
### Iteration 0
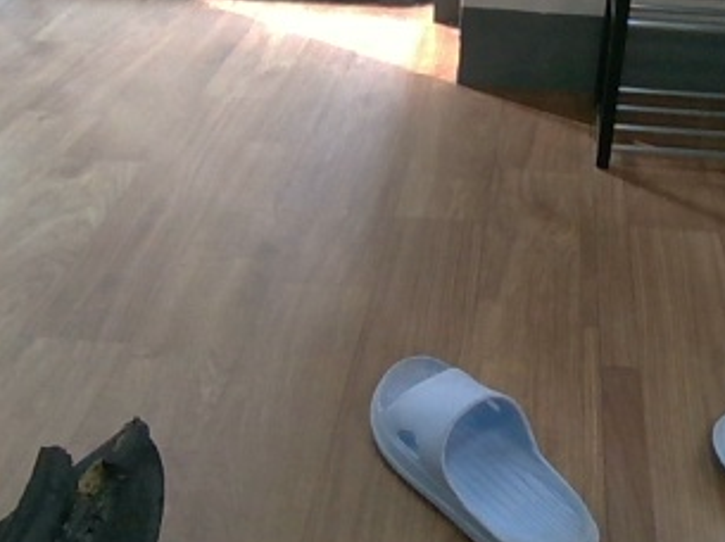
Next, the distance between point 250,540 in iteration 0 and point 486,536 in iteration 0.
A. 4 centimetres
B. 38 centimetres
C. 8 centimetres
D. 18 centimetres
D

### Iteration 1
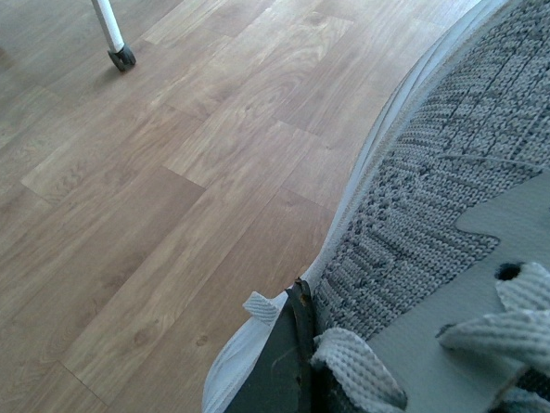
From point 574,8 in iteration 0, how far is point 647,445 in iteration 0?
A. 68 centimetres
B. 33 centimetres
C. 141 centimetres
A

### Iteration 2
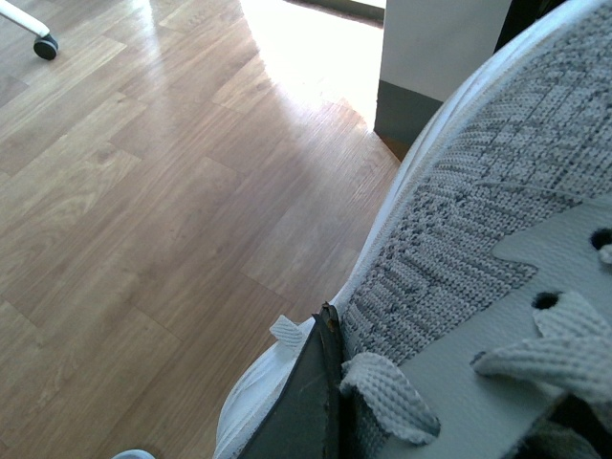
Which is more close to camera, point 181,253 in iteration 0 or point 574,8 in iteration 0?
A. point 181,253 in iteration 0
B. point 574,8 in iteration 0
A
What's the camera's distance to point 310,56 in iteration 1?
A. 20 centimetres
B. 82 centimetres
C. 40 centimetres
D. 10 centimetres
B

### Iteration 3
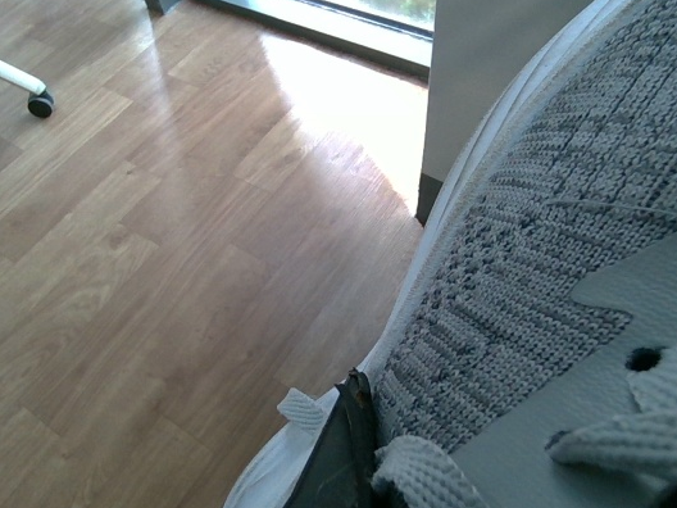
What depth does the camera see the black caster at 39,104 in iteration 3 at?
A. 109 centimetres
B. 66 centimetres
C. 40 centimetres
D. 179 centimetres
A
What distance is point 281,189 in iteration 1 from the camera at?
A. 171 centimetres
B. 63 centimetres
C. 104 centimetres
B

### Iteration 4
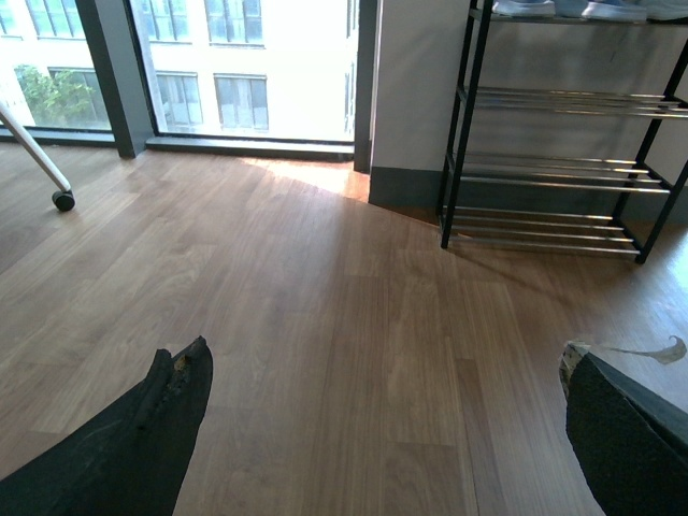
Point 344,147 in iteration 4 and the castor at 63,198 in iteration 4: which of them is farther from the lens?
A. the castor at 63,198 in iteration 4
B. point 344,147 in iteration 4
B
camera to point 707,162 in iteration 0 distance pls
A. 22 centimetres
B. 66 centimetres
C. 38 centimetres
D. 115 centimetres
D
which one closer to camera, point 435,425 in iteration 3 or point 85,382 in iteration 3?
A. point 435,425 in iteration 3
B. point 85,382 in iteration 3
A
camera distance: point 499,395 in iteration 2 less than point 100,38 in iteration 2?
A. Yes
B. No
A
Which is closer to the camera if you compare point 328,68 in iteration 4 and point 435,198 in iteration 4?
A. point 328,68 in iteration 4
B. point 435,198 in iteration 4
B
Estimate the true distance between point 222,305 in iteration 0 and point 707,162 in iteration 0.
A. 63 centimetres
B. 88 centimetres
A
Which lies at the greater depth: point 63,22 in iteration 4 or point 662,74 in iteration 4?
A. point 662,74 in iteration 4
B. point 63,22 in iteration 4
B
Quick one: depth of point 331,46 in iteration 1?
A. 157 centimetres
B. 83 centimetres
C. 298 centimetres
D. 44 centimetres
B
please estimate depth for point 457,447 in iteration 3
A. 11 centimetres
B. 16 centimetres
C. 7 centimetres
C
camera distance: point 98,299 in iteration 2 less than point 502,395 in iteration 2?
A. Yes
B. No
B
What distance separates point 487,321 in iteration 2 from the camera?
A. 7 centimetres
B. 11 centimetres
A
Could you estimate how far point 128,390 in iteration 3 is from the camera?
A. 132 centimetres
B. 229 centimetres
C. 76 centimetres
C
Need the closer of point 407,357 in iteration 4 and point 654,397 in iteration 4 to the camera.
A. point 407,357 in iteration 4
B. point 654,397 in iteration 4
B
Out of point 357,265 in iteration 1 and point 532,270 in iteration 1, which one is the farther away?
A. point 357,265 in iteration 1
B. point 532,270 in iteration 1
A
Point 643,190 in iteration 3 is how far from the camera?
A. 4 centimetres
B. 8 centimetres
B
